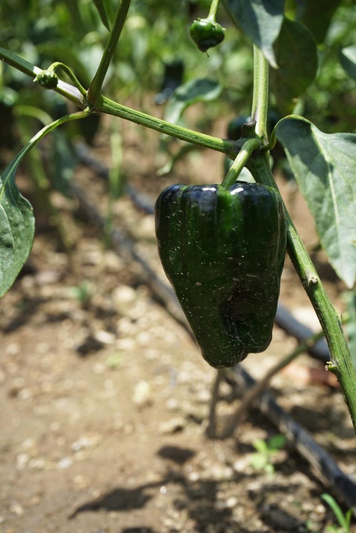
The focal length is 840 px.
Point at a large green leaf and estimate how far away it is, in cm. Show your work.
Location: (293, 63)
Opposite edges: (286, 113), (298, 23)
Size in the image = sqrt((298 - 286)^2 + (113 - 23)^2) = 91 px
Real size ≈ 6.1 cm
Depth = focal length * real size / size in the image = 840 * 6.1 / 91 = 56.3 cm
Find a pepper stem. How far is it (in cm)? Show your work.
Location: (260, 93)
Opposite edges: (254, 44), (260, 137)
Size in the image = sqrt((260 - 254)^2 + (137 - 44)^2) = 93 px
Real size ≈ 5.4 cm
Depth = focal length * real size / size in the image = 840 * 5.4 / 93 = 48.8 cm
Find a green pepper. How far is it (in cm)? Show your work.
Location: (223, 263)
Opposite edges: (212, 185), (240, 360)
Size in the image = sqrt((240 - 212)^2 + (360 - 185)^2) = 177 px
Real size ≈ 10.1 cm
Depth = focal length * real size / size in the image = 840 * 10.1 / 177 = 47.9 cm
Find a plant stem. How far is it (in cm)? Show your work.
Location: (170, 128)
Opposite edges: (101, 105), (237, 151)
Size in the image = sqrt((237 - 101)^2 + (151 - 105)^2) = 144 px
Real size ≈ 7.8 cm
Depth = focal length * real size / size in the image = 840 * 7.8 / 144 = 45.5 cm
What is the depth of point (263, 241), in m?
0.465
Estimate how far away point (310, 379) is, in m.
0.877
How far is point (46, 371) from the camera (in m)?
0.920
